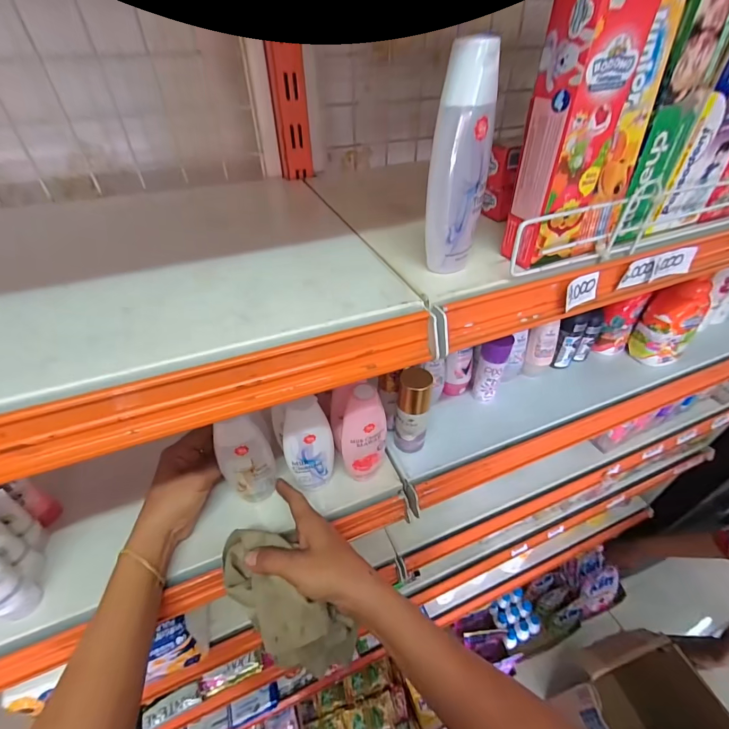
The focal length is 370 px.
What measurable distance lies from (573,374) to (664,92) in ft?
1.25

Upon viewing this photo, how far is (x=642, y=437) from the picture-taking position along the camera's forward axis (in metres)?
0.71

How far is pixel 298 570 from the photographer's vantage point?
31.5 cm

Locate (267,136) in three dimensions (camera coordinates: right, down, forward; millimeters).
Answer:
(-125, -293, 475)

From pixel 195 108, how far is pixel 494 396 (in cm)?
52.0

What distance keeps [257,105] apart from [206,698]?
0.87 metres

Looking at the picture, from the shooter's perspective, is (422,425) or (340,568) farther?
(422,425)

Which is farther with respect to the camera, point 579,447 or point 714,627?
point 714,627

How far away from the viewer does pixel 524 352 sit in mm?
519

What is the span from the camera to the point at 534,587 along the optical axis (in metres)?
1.38

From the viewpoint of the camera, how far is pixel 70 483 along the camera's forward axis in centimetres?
43.5

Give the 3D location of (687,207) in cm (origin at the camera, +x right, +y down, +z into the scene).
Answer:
(28.7, -14.0, 32.9)

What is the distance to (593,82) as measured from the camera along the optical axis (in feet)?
0.70

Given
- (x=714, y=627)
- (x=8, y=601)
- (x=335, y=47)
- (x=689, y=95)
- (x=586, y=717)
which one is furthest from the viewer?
(x=714, y=627)

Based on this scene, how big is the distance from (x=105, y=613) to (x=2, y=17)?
0.54 meters

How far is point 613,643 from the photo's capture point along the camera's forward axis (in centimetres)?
108.5

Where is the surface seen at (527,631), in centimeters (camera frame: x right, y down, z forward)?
(55.9, 91.8, 127.1)

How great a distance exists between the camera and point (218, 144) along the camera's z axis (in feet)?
1.53

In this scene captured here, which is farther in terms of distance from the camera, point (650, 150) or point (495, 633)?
point (495, 633)

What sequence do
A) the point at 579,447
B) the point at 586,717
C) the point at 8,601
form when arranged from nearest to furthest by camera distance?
the point at 8,601, the point at 579,447, the point at 586,717

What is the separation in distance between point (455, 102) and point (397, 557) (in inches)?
22.22

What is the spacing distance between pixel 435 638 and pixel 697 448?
1.03m

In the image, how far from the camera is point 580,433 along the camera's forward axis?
0.50 m
